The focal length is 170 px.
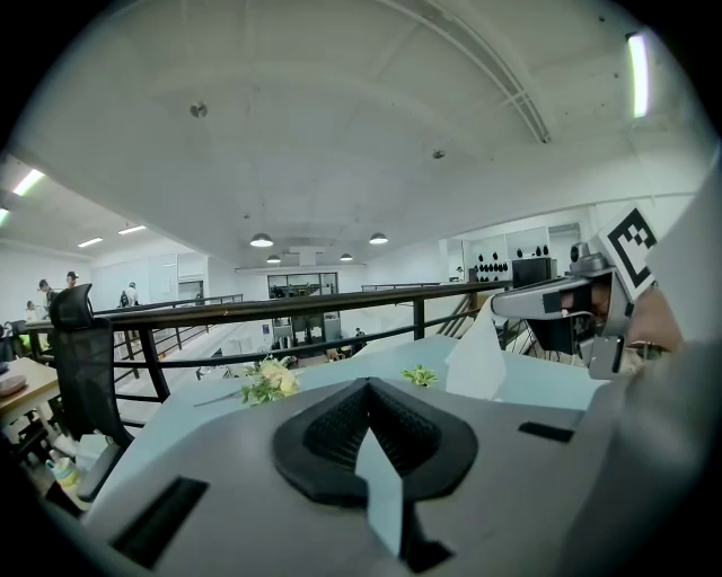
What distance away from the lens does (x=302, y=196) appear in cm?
369.3

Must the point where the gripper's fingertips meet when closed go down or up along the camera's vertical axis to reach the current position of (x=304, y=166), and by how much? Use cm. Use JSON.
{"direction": "up", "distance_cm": 244.0}

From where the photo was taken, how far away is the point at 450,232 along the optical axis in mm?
3559

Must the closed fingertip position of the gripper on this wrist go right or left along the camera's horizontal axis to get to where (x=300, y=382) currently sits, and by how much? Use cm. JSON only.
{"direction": "left", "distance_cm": 20.6}

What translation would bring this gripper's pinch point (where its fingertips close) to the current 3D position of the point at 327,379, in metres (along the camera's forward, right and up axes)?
(0.395, -0.123, -0.231)

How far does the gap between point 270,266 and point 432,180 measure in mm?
5956

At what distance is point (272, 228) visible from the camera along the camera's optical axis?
485.9cm

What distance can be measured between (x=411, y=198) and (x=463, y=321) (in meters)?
3.43

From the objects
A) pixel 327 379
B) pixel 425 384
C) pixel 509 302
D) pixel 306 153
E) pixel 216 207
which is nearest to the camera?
pixel 509 302

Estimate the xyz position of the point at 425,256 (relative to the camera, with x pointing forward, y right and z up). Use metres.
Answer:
(4.691, 1.790, 0.995)

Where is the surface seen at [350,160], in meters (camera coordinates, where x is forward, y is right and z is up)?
(2.767, -0.254, 2.481)

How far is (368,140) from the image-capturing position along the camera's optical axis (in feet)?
7.58

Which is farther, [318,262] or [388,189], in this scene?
[318,262]

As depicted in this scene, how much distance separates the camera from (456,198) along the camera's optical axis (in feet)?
10.62

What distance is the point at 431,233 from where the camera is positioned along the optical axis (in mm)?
4011

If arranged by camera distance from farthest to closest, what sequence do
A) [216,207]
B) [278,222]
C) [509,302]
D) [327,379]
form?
1. [278,222]
2. [216,207]
3. [327,379]
4. [509,302]

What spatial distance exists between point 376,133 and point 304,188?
2.01m

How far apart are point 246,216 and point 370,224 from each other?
3.81 meters

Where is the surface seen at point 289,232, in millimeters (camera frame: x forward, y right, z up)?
(5403, -2546, 1999)

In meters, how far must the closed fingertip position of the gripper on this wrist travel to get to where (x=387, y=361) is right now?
0.56

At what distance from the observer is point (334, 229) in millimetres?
5728

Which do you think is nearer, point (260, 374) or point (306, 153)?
point (260, 374)

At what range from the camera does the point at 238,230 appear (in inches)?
174.09

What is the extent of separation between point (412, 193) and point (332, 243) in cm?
358.9

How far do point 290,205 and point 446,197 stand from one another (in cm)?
384.4

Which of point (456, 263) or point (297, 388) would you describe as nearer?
point (297, 388)

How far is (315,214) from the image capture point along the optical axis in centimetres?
461.2
